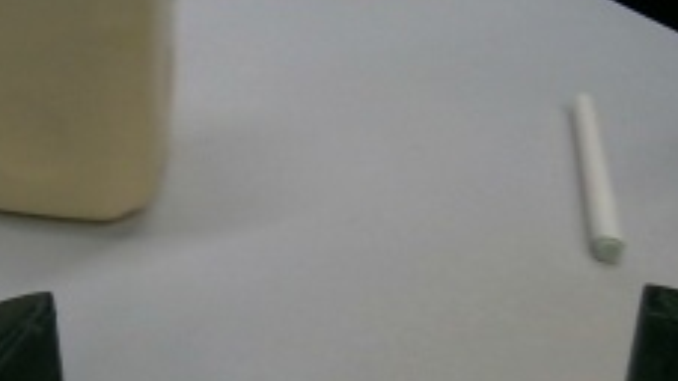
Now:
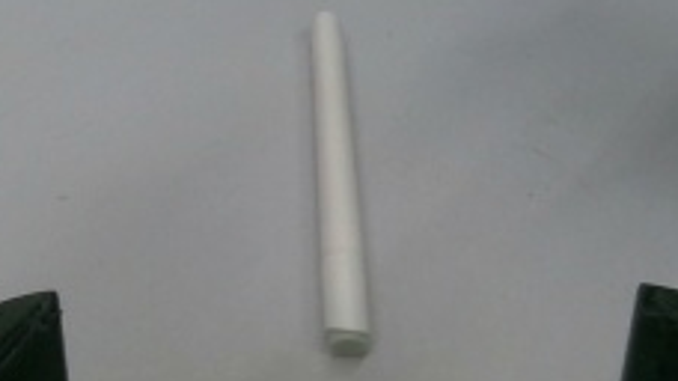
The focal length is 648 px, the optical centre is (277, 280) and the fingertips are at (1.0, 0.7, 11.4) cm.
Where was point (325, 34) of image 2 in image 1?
[585, 107]
